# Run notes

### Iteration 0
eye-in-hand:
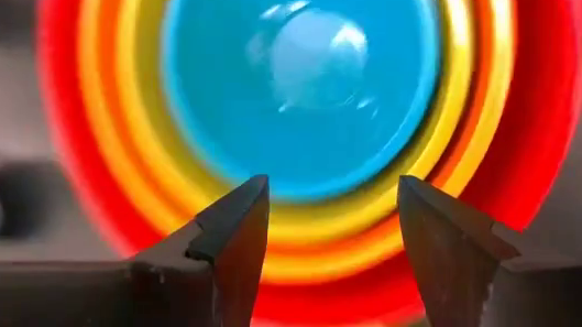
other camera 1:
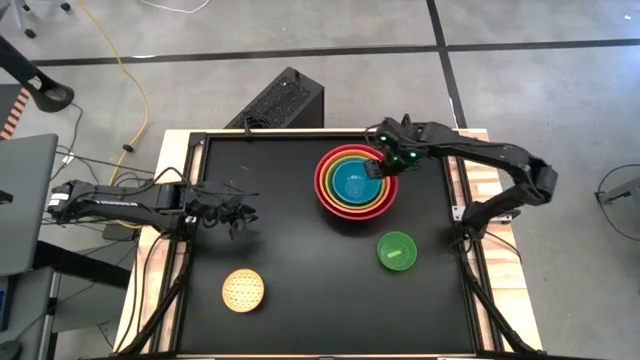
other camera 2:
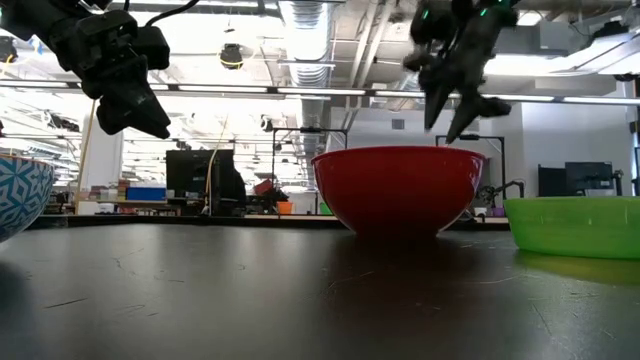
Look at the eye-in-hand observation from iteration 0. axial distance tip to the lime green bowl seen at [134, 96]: 0.118 meters.

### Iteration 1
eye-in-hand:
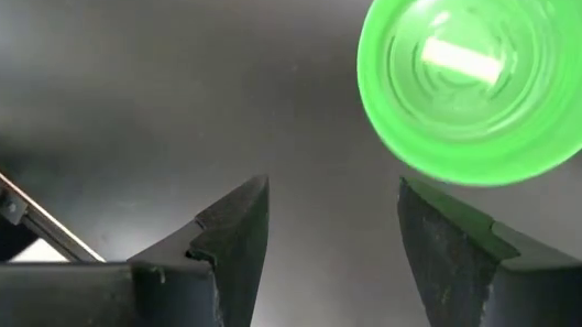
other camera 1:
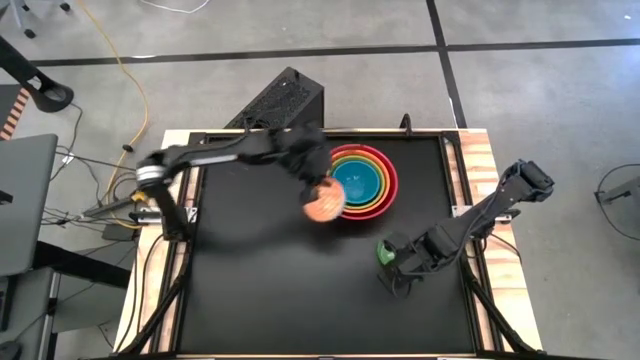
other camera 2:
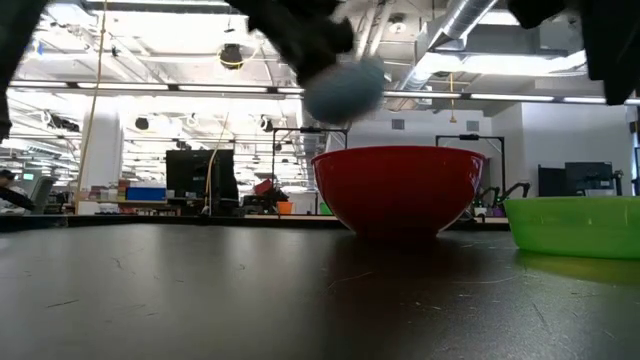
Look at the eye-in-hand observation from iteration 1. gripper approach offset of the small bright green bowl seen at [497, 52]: 0.117 meters.
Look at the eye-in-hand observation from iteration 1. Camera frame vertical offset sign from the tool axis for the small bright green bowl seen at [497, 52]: Up.
